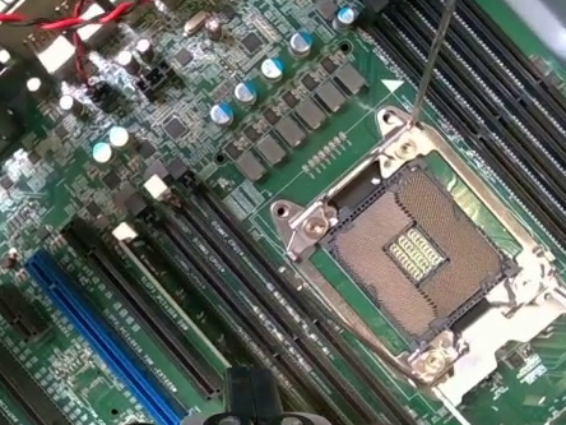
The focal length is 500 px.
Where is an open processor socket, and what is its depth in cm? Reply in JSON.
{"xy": [416, 248], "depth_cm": 19.8}
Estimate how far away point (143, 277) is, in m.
0.205
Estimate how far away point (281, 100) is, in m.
0.202
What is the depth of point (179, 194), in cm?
19.9
